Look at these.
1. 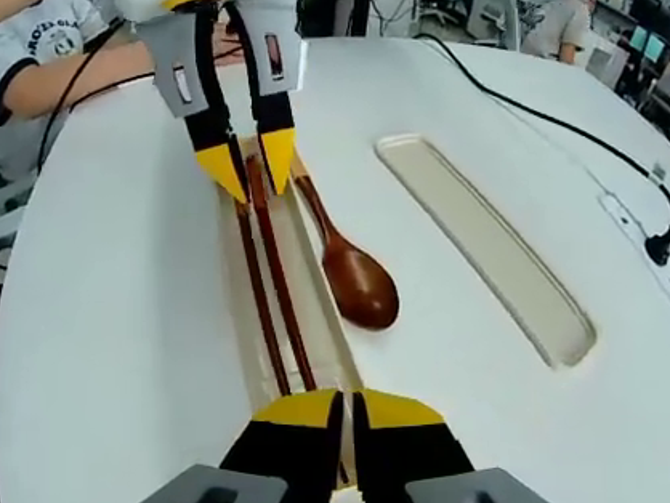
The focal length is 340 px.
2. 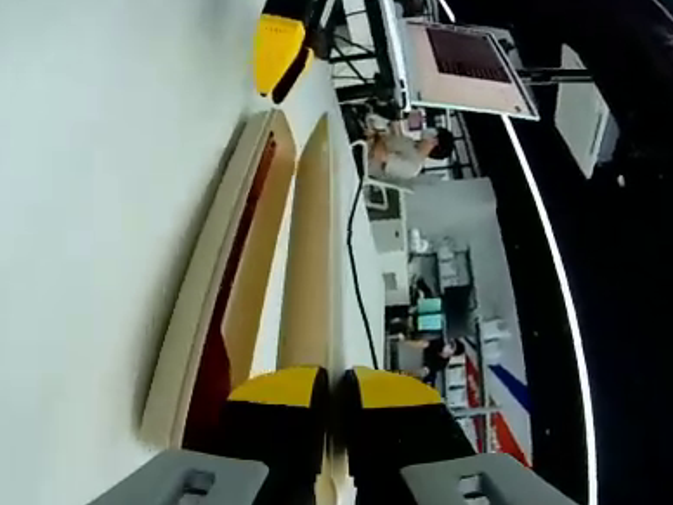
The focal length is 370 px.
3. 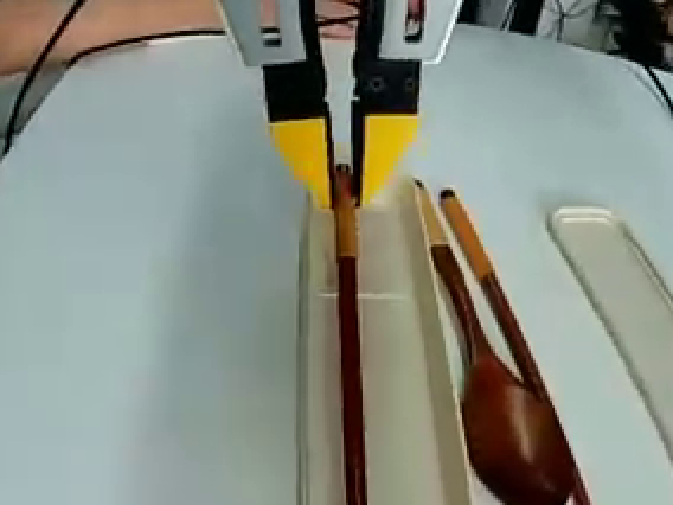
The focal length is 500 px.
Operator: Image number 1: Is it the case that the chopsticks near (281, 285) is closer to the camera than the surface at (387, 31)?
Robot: Yes.
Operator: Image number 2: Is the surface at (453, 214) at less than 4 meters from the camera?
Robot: No.
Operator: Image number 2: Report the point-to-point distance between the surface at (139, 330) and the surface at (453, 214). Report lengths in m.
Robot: 5.682 meters.
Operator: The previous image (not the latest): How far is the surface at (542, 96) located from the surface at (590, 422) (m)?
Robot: 3.665 meters.
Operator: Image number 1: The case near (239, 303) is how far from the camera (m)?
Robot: 0.185 meters.
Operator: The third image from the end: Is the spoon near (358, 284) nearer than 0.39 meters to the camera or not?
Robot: Yes.
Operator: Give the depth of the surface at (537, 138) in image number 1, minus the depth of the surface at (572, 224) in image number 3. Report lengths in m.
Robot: 0.079 meters.
